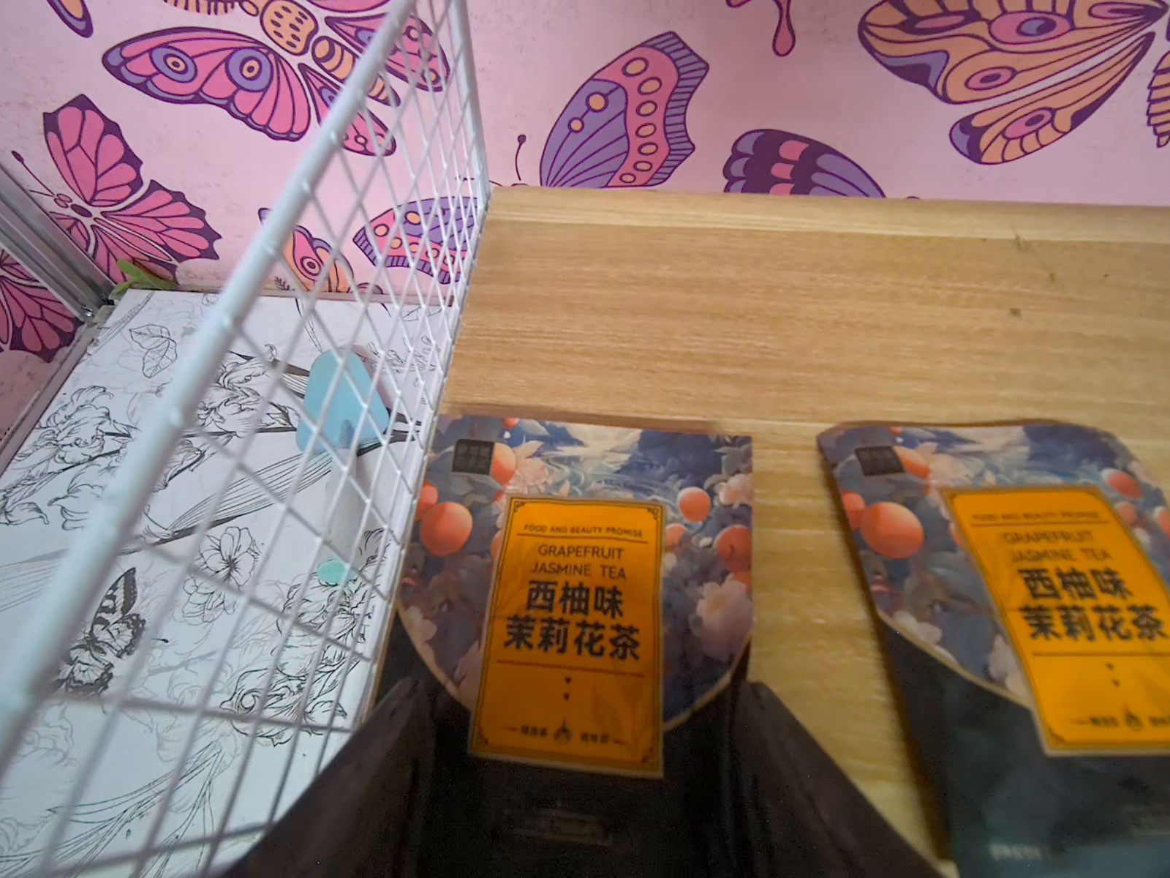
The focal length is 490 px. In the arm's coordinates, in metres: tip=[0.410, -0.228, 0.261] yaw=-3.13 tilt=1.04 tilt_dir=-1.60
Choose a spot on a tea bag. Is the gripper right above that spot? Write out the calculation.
Tea bag: at (573, 578)
Where the gripper would land: (585, 708)
Error right in the image ~ -0.003 m
Error up in the image ~ 0.021 m
Image right, in the arm's axes = (cos(yaw), sin(yaw)) = (cos(-3.13), sin(-3.13)) = (-1.000, -0.012)
Image up, in the arm's axes = (-sin(yaw), cos(yaw)) = (0.012, -1.000)
Move = error right * image right + error up * image up = -0.003 * (-1.000, -0.012) + 0.021 * (0.012, -1.000) = (0.003, -0.021) m
Goal = tip + move = (0.410, -0.228) + (0.003, -0.021) = (0.413, -0.249) m
Length of the move = sqrt(0.003**2 + (-0.021)**2) = 0.021 m
Lined up (within 0.02 m)? 0.021 >= 0.02, so no
